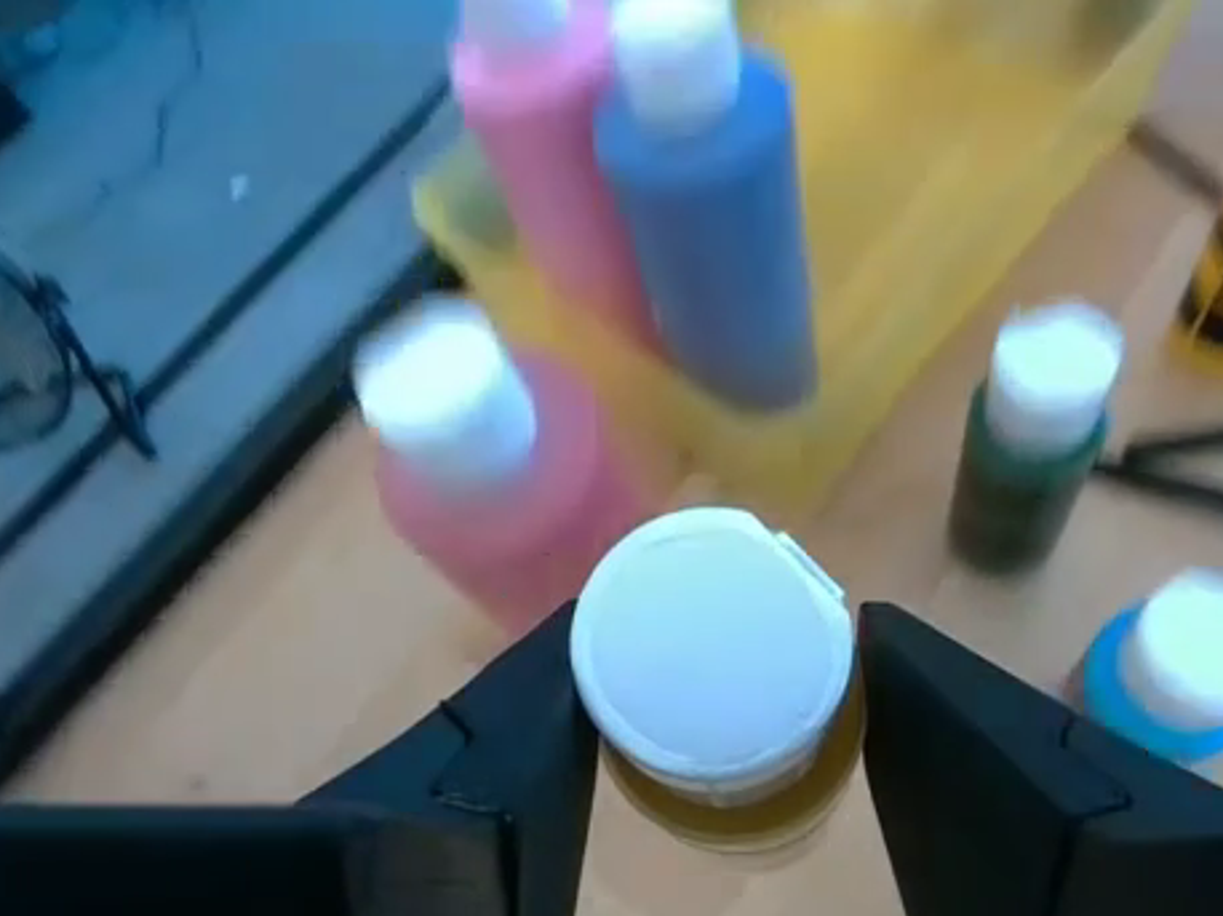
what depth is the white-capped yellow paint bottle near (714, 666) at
I'd say 0.083 m.
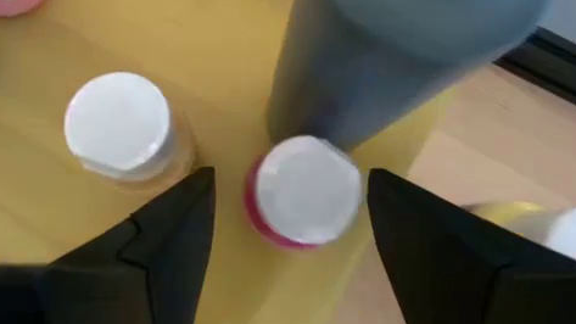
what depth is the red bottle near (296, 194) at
I'd say 0.099 m.
